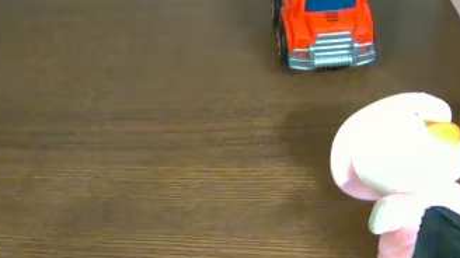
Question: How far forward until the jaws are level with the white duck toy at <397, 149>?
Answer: 0.106 metres

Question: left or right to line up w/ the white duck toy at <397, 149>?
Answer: Right

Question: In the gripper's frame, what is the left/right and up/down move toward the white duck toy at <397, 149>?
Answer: Right 0.091 metres; down 0.055 metres

